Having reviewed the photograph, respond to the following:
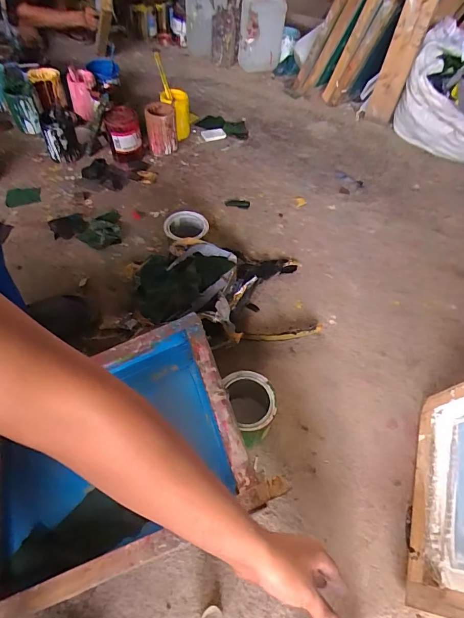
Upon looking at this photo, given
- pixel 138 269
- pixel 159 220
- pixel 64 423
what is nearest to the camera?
pixel 64 423

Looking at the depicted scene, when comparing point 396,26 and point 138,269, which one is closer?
point 138,269

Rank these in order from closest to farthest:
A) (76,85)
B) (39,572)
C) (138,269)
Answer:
(39,572) → (138,269) → (76,85)

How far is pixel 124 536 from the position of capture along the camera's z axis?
56.6cm

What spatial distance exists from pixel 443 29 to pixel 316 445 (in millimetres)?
1671

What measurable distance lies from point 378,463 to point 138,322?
581 mm

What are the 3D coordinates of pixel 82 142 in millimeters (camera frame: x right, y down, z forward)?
(-487, -542, 1193)

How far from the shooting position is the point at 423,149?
1339mm

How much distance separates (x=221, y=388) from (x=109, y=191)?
2.592ft

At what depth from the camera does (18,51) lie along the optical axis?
130.1cm

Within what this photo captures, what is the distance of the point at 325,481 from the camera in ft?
2.260

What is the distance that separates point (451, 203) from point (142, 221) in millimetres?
973

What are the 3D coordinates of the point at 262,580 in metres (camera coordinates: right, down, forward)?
(0.032, 0.285, 0.383)

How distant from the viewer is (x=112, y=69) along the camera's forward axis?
122.4cm

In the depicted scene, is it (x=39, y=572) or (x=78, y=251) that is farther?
(x=78, y=251)

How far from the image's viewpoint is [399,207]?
1.158 metres

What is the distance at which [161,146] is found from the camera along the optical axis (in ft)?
3.897

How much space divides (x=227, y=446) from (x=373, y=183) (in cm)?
102.9

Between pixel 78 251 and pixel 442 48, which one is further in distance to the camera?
pixel 442 48

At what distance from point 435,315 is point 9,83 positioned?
1.445m

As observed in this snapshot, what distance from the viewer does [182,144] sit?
4.064 feet

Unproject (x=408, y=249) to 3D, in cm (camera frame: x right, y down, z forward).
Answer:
(50.5, -17.0, 104.7)

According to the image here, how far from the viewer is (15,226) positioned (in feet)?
3.251
